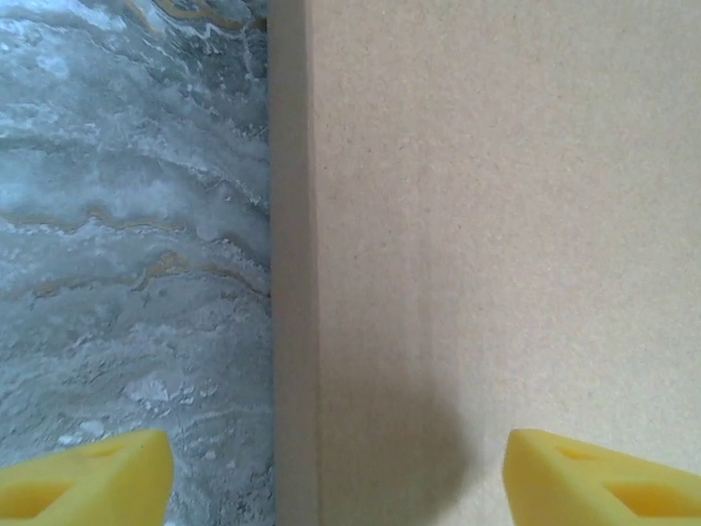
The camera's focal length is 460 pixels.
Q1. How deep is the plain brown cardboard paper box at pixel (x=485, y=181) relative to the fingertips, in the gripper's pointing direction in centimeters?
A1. 3.9 cm

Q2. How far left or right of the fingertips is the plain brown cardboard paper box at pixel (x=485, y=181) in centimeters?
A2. Right by 3.4 cm

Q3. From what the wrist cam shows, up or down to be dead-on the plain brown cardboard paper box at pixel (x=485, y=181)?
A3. Up

